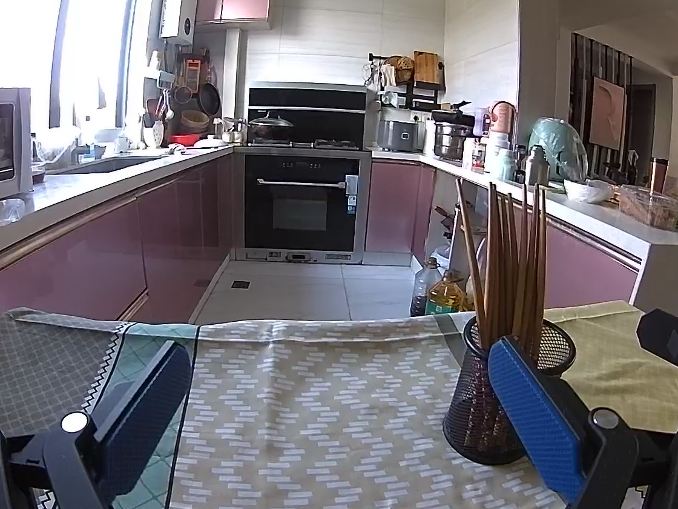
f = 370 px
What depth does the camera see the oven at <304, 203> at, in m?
2.46 meters.
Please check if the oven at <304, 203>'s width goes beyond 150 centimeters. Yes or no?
No.
